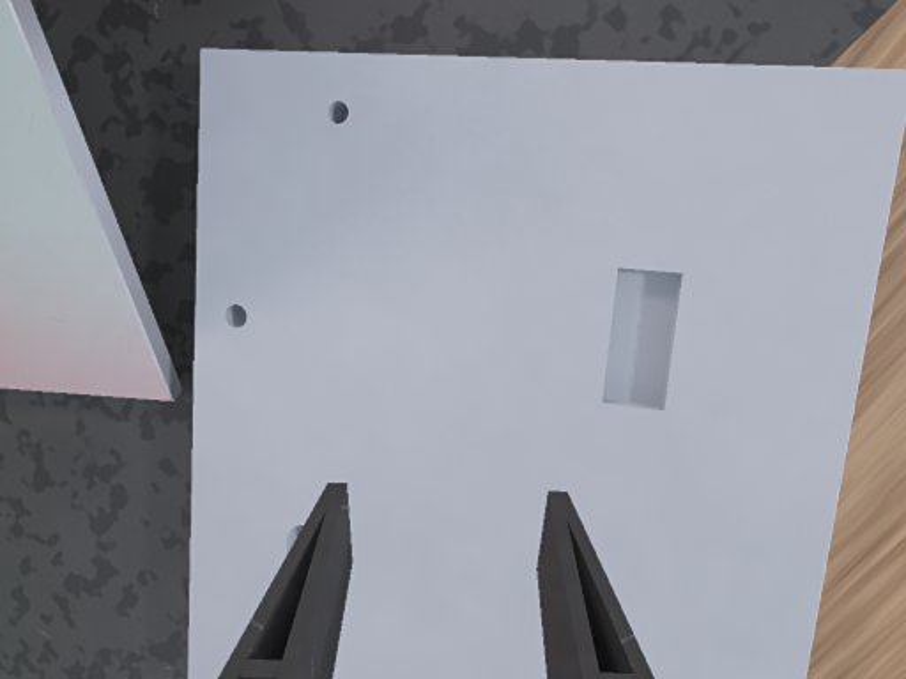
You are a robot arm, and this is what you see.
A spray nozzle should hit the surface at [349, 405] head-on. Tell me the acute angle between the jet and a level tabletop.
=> 90 deg
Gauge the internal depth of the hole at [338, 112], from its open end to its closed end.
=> 1 cm
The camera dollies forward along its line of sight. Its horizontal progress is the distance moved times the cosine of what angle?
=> 77 deg
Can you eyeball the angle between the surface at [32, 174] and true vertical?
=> 63 deg
